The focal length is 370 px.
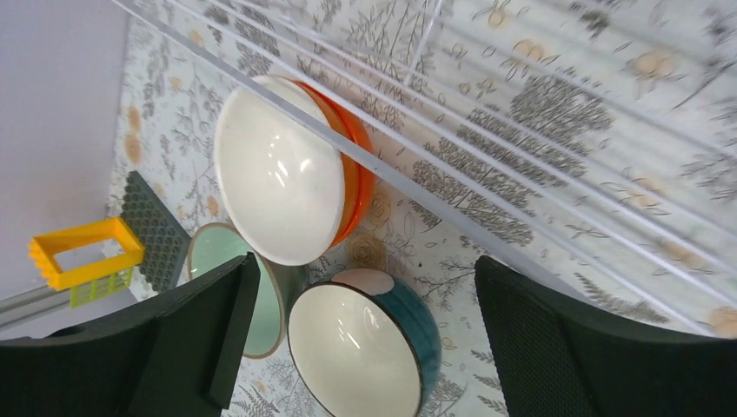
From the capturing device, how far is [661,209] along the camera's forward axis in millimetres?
190

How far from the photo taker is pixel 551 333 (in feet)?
0.28

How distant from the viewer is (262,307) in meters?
0.34

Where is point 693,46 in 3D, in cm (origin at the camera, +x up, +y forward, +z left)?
(7.6, 16.9, -14.7)

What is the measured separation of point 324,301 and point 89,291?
0.39 metres

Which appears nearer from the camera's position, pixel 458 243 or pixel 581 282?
pixel 581 282

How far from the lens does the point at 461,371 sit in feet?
0.92

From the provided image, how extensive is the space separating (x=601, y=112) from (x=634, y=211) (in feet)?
0.18

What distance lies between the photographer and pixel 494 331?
0.411 feet

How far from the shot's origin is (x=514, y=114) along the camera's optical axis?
0.22 meters

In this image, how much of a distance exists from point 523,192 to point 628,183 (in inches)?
2.08

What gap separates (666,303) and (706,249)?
0.04 m

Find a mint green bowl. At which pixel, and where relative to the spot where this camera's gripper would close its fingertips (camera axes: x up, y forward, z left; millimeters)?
(266, 314), offset (-73, 184, 91)

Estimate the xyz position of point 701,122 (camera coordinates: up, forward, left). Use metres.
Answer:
(0.042, 0.173, -0.155)

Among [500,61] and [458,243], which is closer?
[500,61]

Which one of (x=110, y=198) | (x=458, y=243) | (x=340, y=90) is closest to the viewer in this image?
(x=458, y=243)

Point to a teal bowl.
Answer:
(366, 343)

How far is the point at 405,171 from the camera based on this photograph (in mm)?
264

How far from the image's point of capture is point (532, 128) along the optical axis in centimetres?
21.4
